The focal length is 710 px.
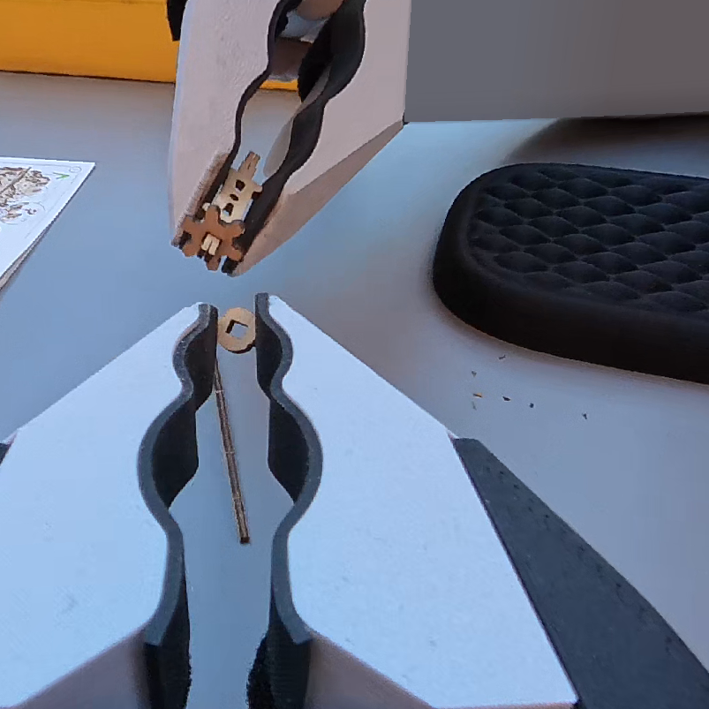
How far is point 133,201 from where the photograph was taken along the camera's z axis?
35.2 cm

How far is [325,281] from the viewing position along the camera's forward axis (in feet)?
1.02

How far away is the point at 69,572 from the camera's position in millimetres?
72

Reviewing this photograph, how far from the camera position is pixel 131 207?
347 mm

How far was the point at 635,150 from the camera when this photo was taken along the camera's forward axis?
414 mm

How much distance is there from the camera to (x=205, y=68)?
0.18 metres

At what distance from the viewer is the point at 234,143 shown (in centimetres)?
17.7

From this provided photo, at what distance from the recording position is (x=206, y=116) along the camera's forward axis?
17.7 centimetres
